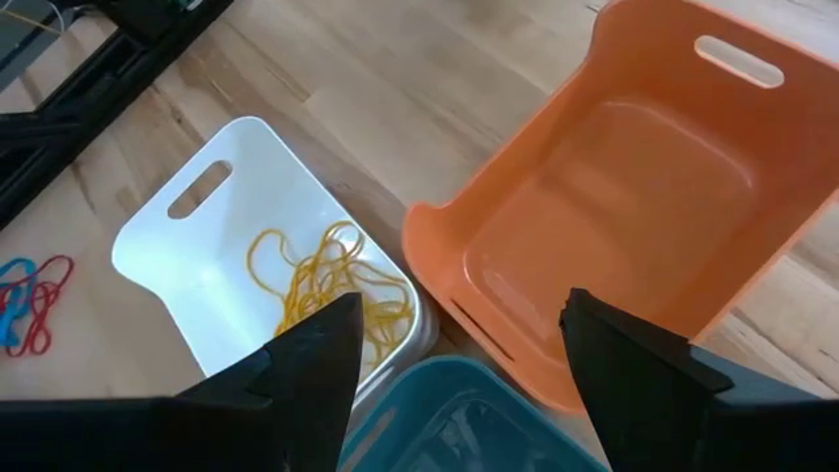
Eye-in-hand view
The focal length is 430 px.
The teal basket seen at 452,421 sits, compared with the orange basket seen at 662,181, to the left in the photo.
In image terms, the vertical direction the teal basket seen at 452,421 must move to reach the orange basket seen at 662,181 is up.
